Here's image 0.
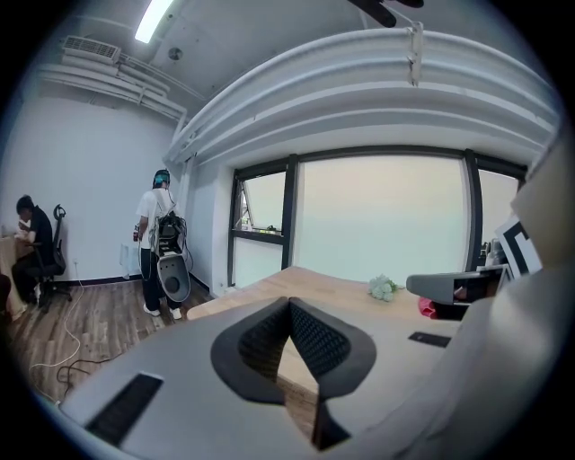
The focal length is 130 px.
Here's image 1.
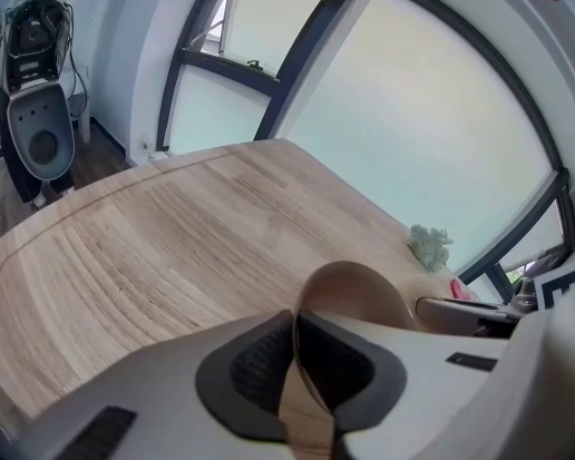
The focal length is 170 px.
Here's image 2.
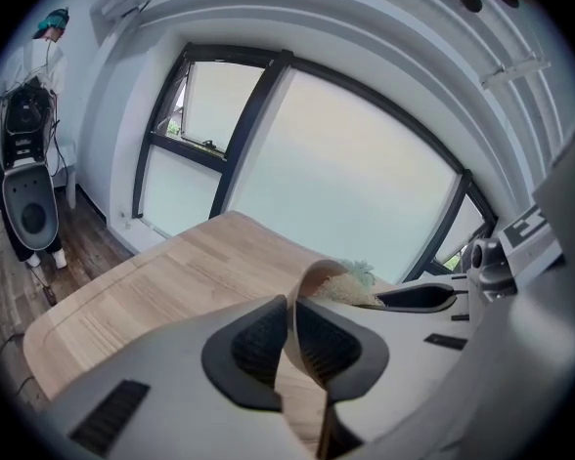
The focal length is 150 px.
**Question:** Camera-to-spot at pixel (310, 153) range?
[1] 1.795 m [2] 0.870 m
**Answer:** 2

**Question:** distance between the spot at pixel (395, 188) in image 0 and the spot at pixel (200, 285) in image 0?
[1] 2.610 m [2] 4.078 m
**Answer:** 1

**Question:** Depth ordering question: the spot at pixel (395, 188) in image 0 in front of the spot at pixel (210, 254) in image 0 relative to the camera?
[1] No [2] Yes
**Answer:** 2

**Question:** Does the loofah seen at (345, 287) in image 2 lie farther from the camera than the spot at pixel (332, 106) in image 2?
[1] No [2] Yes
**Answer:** 1

